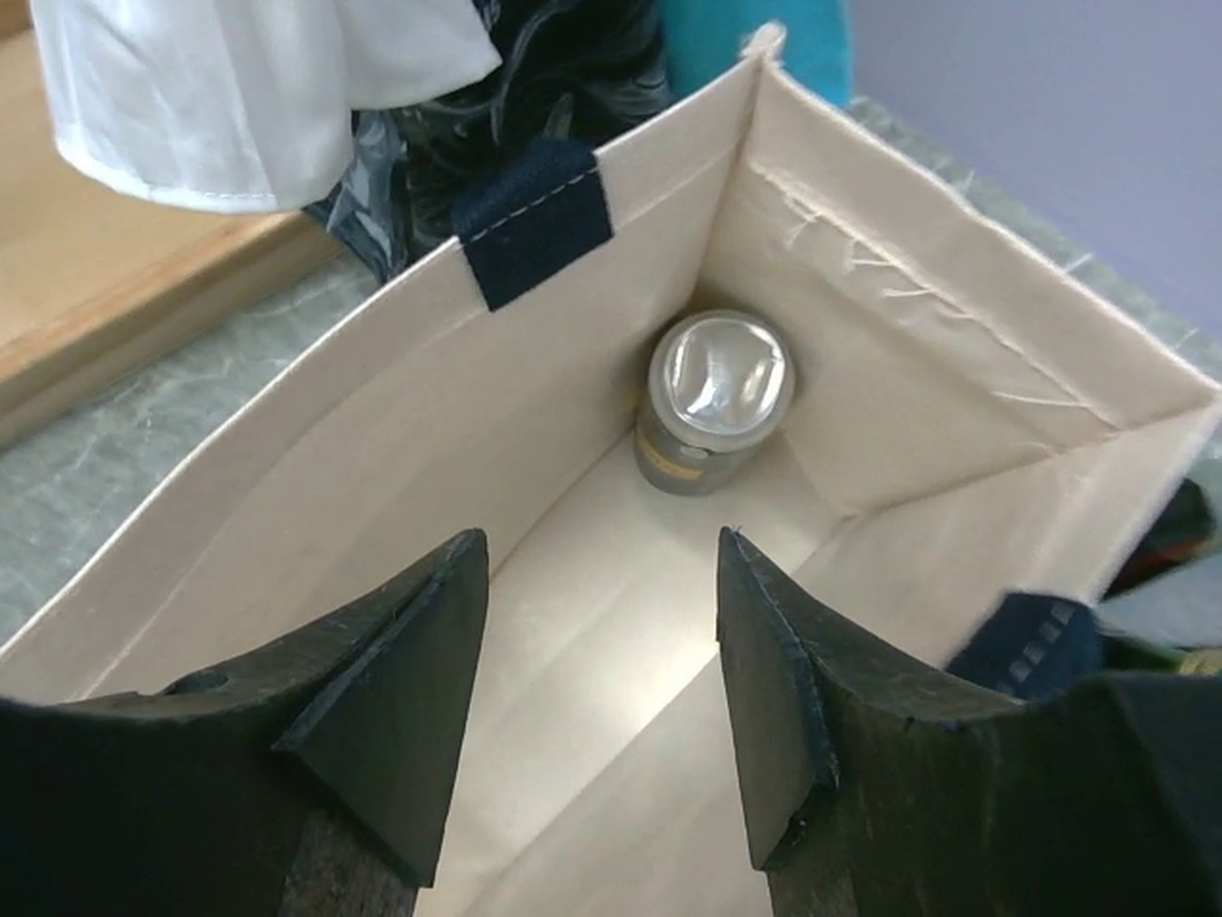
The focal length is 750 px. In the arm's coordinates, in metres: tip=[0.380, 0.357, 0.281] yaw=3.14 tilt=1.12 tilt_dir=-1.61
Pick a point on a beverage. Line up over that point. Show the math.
Beverage: pixel (716, 388)
Spot straight below the gripper: (582, 609)
Error right in the picture ≈ 0.048 m
Error up in the picture ≈ 0.075 m
Picture right, in the arm's axes = (cos(yaw), sin(yaw)) = (cos(3.14), sin(3.14)) = (-1.000, 0.002)
Picture up, in the arm's axes = (-sin(yaw), cos(yaw)) = (-0.002, -1.000)
Move = error right * picture right + error up * picture up = 0.048 * (-1.000, 0.002) + 0.075 * (-0.002, -1.000) = (-0.048, -0.075) m
Target = tip + move = (0.380, 0.357) + (-0.048, -0.075) = (0.332, 0.282) m
Length of the move = sqrt((-0.048)^2 + (-0.075)^2) = 0.089 m
Already lined up (within 0.02 m)? 0.089 >= 0.02, so no
